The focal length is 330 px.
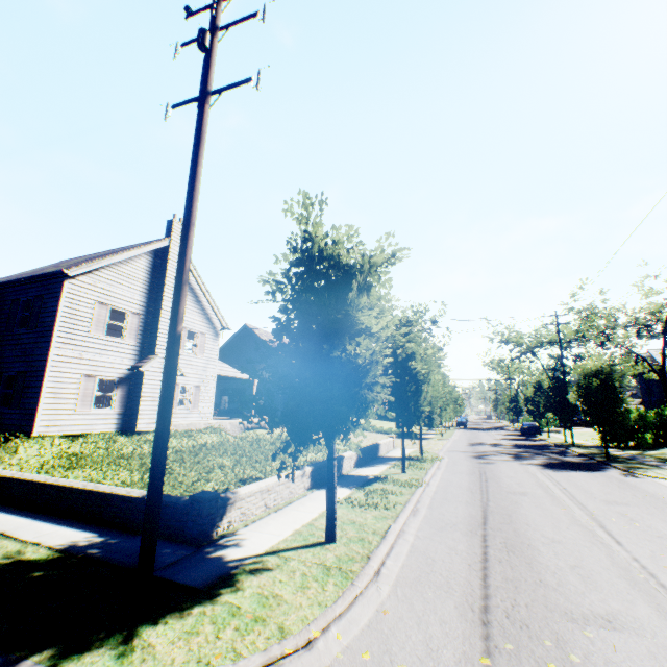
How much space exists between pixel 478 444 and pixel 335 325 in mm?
27090

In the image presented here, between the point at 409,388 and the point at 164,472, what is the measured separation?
437 inches

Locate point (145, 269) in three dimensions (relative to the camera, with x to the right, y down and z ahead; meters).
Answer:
(-10.47, -3.57, 18.56)

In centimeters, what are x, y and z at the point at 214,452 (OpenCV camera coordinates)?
(-594, 594, 1661)

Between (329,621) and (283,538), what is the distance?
9.46 feet

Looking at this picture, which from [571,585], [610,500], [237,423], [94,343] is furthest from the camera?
[237,423]

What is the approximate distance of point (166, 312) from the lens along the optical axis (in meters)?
19.0

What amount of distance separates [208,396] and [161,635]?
64.3 ft

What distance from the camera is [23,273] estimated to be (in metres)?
19.9

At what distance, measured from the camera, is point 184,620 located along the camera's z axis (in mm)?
4273

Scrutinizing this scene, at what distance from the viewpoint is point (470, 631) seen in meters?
4.35

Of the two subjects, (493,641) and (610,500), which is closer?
(493,641)

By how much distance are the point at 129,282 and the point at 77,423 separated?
727 cm

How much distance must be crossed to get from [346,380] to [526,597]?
4440 mm

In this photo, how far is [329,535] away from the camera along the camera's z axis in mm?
6836

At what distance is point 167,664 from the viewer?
3545 mm

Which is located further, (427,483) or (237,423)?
(237,423)

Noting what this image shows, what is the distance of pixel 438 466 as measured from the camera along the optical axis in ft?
56.5

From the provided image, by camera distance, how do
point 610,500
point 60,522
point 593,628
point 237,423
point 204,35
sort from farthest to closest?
point 237,423
point 610,500
point 60,522
point 204,35
point 593,628

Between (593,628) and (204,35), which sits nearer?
(593,628)

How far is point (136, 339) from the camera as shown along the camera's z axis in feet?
58.2

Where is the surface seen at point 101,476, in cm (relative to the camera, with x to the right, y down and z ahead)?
(-822, 508, 1183)

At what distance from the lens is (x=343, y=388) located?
6531mm
